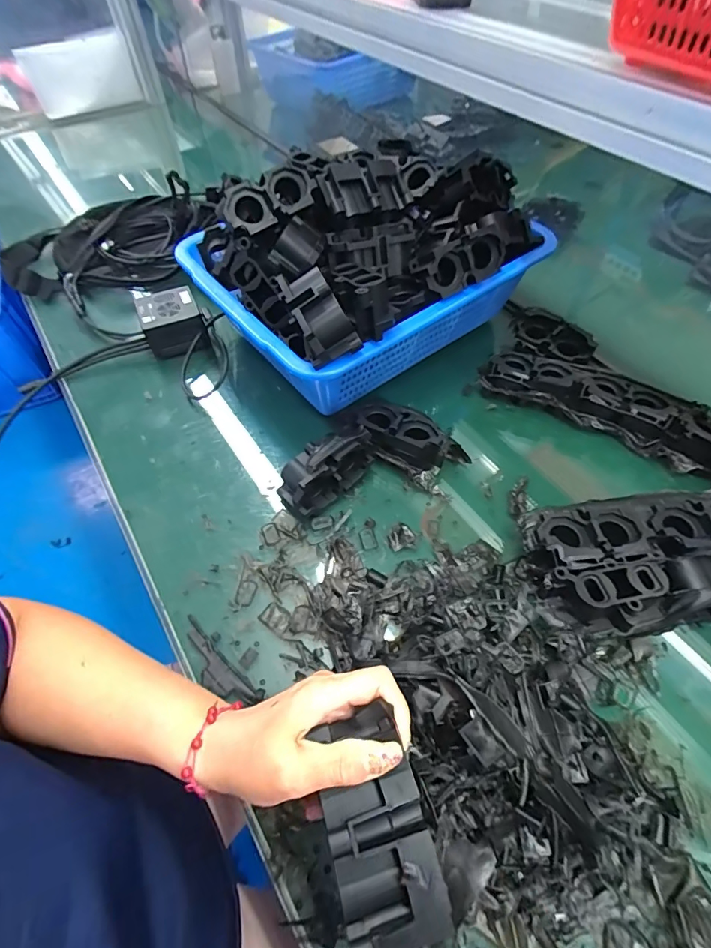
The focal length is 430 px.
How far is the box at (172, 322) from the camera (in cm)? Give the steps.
Opposite edges: (163, 289), (182, 356)
Real size ≈ 9.4 cm
Apparent size = √((182 - 163)² + (356 - 289)²) = 70 px
Depth = focal length · real size / apparent size = 430 · 9.4 / 70 = 57.7 cm
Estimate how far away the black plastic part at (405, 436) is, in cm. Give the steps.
Opposite edges: (361, 406), (466, 464)
Real size ≈ 13.2 cm
Apparent size = √((466 - 361)² + (464 - 406)²) = 120 px
Depth = focal length · real size / apparent size = 430 · 13.2 / 120 = 47.3 cm
